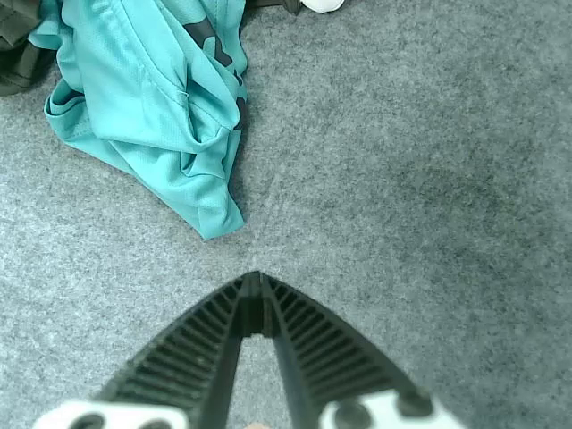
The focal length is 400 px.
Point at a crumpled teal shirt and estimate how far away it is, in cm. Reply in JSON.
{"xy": [144, 99], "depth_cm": 23.5}
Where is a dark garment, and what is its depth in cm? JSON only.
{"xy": [16, 49], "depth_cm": 25.4}
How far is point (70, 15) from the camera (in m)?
0.223
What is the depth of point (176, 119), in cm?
22.7
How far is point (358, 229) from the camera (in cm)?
26.8
